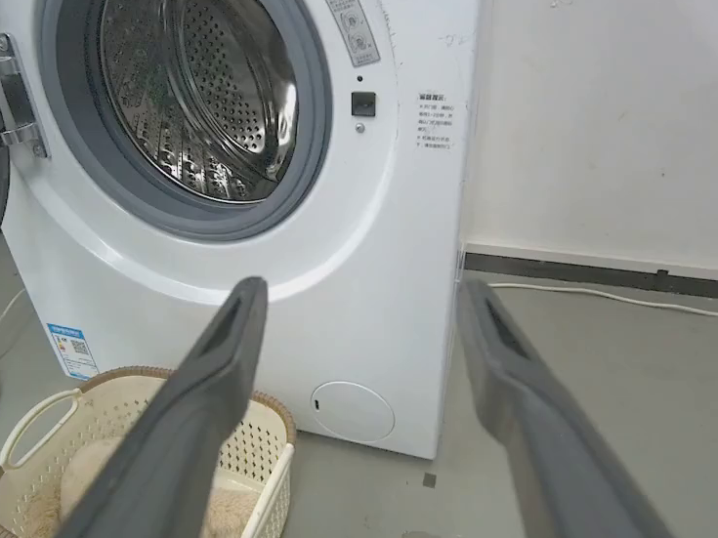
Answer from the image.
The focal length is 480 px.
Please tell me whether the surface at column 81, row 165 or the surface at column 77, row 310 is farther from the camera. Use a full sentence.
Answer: Of the surface at column 81, row 165 and the surface at column 77, row 310, the one farther from the camera is the surface at column 77, row 310.
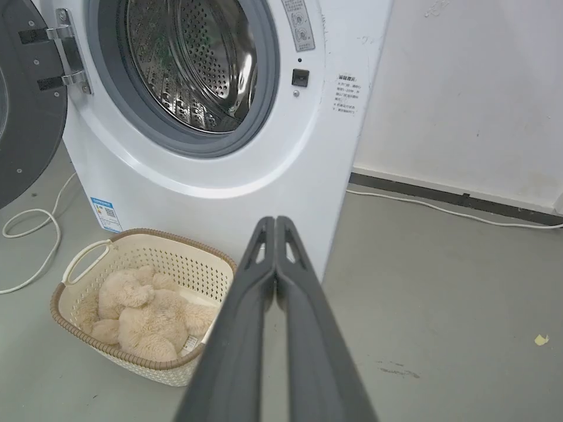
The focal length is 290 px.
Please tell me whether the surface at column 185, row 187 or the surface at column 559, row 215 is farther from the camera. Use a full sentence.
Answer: Of the surface at column 185, row 187 and the surface at column 559, row 215, the one farther from the camera is the surface at column 559, row 215.
